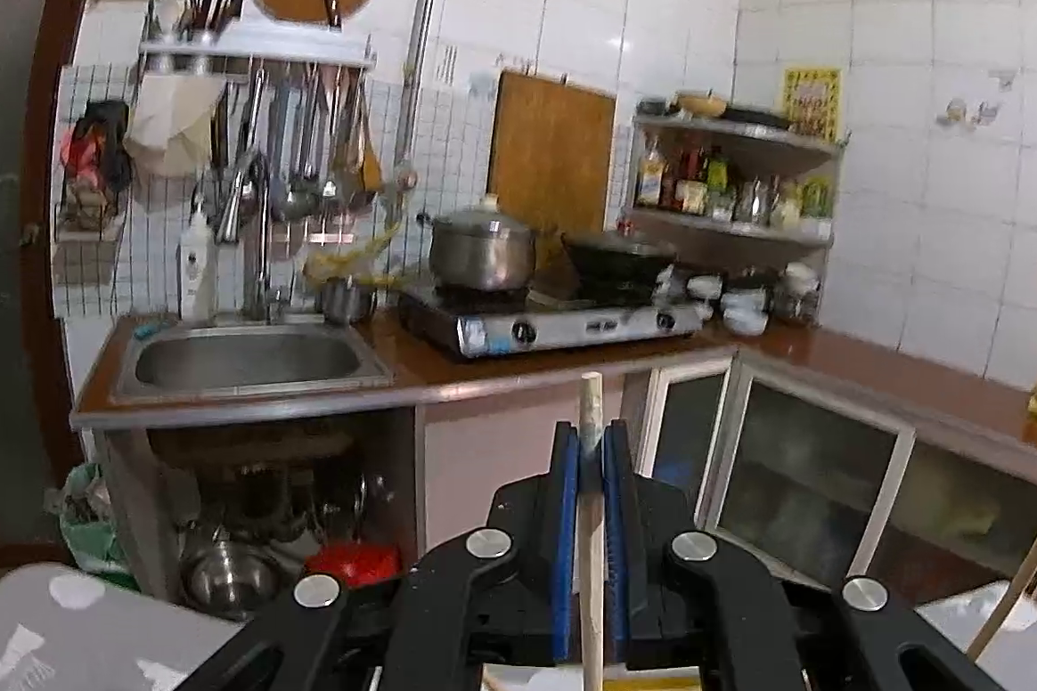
What's the pot @ (482, 248)'s width?
Answer: I'd say 9.0 in.
How far back from the lens is the pot @ (482, 248)?
Answer: Somewhere near 45.9 in.
